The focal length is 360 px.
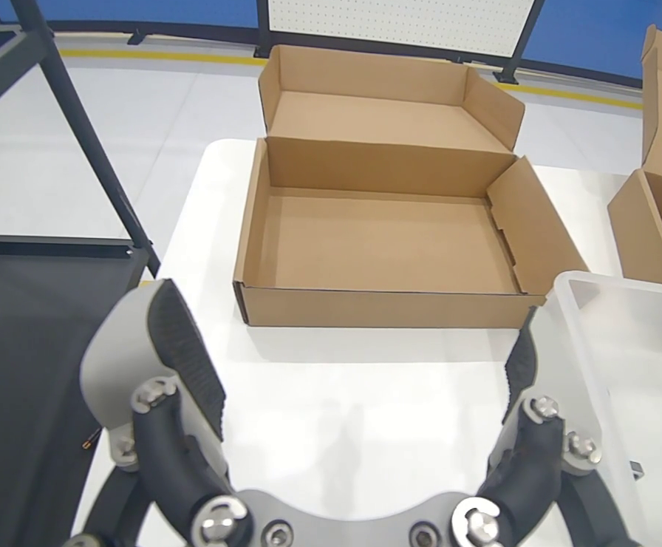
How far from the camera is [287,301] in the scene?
30.5cm

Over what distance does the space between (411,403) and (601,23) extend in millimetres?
2512

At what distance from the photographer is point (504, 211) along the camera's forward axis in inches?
17.16

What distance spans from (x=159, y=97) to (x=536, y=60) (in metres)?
1.998

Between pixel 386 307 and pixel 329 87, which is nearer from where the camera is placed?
pixel 386 307

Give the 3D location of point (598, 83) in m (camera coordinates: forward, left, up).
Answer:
(2.123, -1.648, 1.176)

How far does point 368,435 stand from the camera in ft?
0.923

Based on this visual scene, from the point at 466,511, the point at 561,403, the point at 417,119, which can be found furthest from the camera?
the point at 417,119

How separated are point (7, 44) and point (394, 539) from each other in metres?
0.512

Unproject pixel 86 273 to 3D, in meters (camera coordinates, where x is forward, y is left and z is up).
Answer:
(0.557, 0.390, 0.001)

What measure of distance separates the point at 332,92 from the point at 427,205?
250 mm

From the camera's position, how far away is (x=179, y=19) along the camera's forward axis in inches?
70.50

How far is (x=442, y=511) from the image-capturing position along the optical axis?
0.194 feet

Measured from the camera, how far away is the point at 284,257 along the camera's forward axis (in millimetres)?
393

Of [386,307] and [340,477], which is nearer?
[340,477]

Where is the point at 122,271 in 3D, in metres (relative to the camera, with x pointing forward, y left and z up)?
(0.563, 0.334, 0.003)

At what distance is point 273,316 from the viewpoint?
1.055 feet

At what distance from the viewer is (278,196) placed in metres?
0.452

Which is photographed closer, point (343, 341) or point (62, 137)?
point (343, 341)

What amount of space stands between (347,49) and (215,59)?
70.0cm

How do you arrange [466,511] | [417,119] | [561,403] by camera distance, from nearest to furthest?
[466,511], [561,403], [417,119]

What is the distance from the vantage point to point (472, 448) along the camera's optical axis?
0.281 m

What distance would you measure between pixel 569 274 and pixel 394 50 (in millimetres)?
2044
